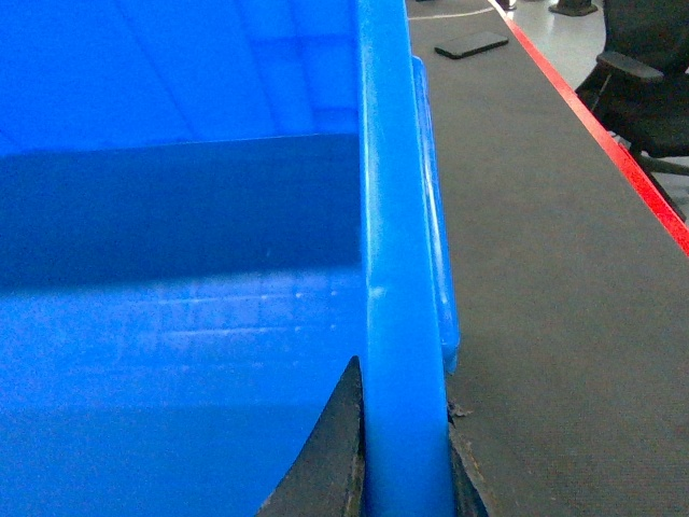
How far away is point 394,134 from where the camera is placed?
111 millimetres

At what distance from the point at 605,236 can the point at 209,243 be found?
477 millimetres

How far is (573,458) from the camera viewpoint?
346mm

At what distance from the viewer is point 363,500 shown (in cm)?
7.2

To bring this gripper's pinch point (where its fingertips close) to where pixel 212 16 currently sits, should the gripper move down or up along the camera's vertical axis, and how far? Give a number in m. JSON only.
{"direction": "up", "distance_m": 0.159}

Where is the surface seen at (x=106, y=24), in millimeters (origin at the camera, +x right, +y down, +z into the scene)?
(-135, -134, 238)

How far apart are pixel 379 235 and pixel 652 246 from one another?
550 millimetres

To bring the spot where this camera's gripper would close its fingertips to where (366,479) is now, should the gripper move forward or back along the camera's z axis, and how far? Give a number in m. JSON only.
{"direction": "back", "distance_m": 0.026}

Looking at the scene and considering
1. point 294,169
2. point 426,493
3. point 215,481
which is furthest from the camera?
point 294,169

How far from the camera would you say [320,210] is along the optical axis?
0.296 metres

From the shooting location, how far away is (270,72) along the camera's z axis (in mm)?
264

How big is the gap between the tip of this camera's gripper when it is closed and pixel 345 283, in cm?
17.3

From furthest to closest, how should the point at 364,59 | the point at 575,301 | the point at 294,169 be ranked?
1. the point at 575,301
2. the point at 294,169
3. the point at 364,59

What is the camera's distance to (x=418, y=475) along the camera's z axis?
0.072m

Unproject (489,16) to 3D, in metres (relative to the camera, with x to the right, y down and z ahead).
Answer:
(0.361, -0.658, 1.131)

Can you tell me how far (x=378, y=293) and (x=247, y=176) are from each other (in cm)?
24.4

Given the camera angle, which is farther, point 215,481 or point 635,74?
point 635,74

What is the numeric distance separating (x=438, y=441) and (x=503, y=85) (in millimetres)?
935

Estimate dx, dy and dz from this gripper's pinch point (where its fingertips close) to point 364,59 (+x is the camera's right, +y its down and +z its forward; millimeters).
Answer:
(-5, -82, 22)

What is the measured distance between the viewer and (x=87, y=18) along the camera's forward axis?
0.236m

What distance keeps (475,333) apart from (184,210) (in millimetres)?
296

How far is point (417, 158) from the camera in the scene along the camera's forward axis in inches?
4.17

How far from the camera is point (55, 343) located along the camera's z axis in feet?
0.890

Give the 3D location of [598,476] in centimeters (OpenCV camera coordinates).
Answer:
(19.1, 16.3, 33.5)

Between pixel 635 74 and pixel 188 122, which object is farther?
pixel 635 74

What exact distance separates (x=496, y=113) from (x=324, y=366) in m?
0.704

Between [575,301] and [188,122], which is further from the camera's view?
[575,301]
